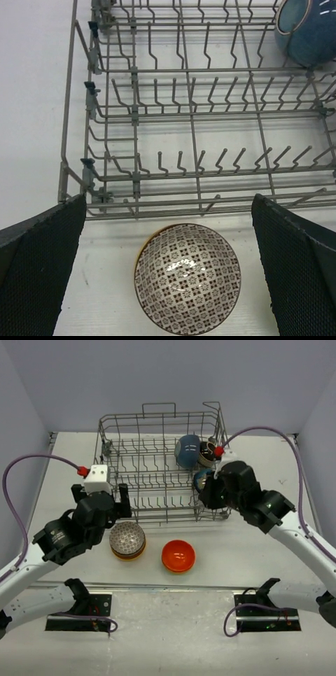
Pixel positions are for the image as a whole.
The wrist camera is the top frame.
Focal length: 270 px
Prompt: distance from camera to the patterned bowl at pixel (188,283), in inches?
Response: Relative to the camera, the patterned bowl at pixel (188,283) sits at a depth of 13.3 inches.

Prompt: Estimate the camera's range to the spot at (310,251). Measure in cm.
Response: The spot at (310,251) sits 8.5 centimeters from the camera.

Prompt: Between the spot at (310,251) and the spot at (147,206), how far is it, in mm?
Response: Taking depth into account, the spot at (147,206) and the spot at (310,251) are 316 millimeters apart.

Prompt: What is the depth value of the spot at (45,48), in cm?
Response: In camera coordinates, the spot at (45,48) has a depth of 51.4 centimeters.

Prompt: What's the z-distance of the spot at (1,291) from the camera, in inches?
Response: The depth of the spot at (1,291) is 3.1 inches.

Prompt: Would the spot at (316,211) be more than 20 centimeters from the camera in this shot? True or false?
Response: True.

